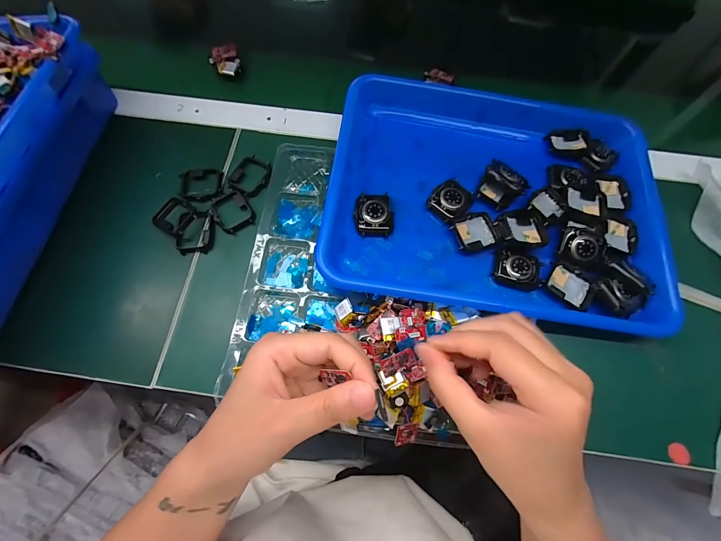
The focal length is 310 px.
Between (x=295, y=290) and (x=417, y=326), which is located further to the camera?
(x=295, y=290)

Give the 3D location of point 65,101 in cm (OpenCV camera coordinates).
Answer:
(-29.0, -16.7, 31.0)

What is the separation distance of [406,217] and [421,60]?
3.177 ft

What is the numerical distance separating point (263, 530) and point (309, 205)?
28.9cm

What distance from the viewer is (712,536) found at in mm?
541

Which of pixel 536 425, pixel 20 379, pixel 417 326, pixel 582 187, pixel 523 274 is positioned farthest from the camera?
pixel 20 379

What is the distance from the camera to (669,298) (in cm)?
28.4

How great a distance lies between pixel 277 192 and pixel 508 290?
0.250m

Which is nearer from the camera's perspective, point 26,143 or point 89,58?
point 26,143

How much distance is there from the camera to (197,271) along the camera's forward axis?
1.044ft

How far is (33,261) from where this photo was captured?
317 millimetres

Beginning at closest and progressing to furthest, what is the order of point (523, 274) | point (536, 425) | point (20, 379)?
point (536, 425) → point (523, 274) → point (20, 379)

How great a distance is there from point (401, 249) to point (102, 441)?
0.721 meters

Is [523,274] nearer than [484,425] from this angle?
No

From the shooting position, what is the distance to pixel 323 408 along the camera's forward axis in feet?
0.526

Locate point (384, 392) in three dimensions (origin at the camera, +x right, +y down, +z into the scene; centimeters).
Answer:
(1.9, 9.5, 24.5)

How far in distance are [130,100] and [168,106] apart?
47mm

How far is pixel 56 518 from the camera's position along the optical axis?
503 mm

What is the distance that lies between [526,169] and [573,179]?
46 millimetres

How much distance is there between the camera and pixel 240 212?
0.336 metres

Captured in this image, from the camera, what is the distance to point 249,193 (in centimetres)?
33.9

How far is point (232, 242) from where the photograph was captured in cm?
33.1

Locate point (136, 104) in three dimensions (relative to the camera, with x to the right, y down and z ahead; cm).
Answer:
(-27.1, -20.1, 38.1)
